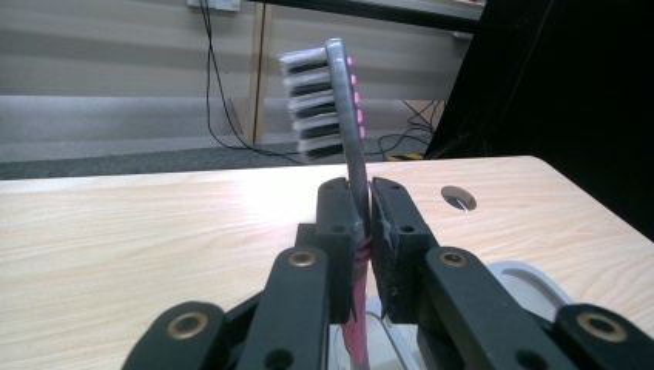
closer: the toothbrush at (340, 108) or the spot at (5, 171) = The toothbrush at (340, 108).
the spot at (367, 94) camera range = 167.1 cm.
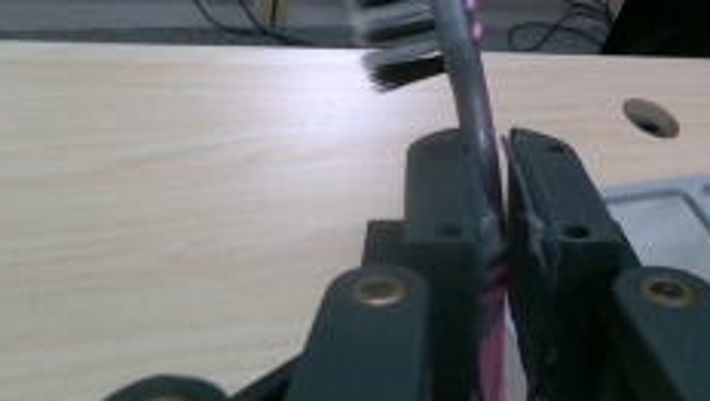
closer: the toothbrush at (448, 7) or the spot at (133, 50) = The toothbrush at (448, 7).
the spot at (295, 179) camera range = 39.3 cm.
